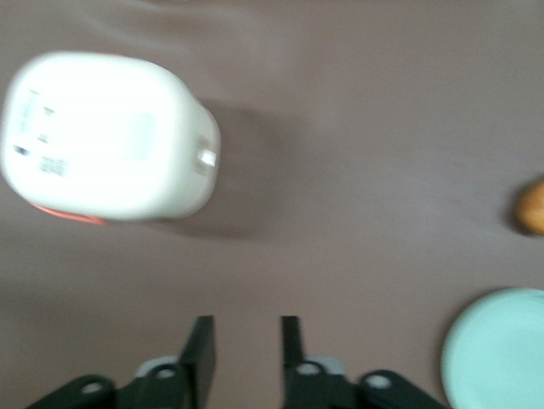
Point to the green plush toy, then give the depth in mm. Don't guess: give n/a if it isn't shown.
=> n/a
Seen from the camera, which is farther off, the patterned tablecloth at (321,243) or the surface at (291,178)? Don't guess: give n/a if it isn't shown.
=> n/a
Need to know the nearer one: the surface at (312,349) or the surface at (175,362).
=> The surface at (175,362)
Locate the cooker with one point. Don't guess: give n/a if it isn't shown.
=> (104,139)
